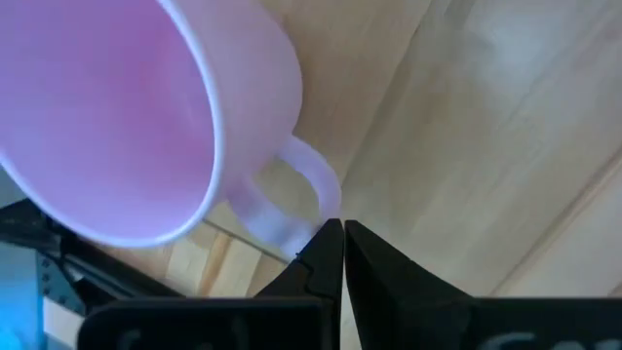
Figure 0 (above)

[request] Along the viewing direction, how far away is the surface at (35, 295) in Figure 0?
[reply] It's roughly 0.372 metres from the lens.
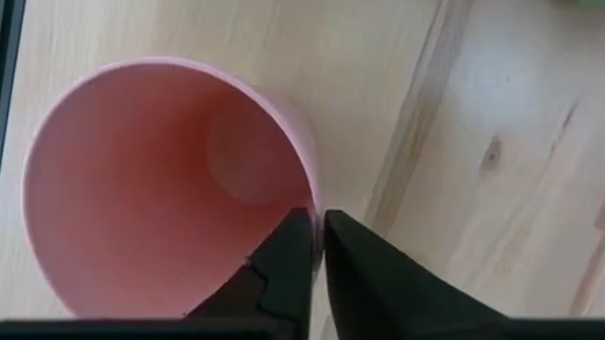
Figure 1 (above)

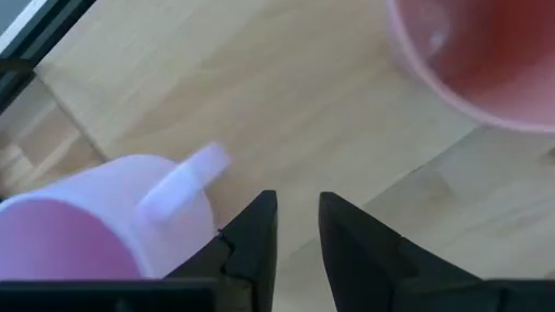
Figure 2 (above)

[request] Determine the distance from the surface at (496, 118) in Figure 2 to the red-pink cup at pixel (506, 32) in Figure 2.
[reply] About 0.102 metres.
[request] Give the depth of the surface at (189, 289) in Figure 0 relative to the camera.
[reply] About 0.322 metres.
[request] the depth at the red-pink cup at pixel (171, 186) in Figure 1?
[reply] About 0.173 metres.
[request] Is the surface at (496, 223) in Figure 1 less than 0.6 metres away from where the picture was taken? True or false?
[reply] True
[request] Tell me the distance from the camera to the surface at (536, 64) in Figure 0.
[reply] Maybe 0.182 metres.
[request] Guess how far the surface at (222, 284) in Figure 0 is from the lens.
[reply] 0.308 metres, roughly.
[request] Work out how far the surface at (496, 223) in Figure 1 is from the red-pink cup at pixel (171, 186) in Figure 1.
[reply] Just about 0.195 metres.
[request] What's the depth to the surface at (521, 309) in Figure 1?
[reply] 0.278 metres.
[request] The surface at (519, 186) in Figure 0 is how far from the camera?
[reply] It's about 0.206 metres away.
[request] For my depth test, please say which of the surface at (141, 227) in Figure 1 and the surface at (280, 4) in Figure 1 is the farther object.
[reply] The surface at (280, 4) in Figure 1 sits farther back.
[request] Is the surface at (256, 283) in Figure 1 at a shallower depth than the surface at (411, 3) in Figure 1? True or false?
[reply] True
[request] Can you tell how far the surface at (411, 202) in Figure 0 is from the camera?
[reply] 0.230 metres, roughly.
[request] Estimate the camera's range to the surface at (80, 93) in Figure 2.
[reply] I'd estimate 0.234 metres.
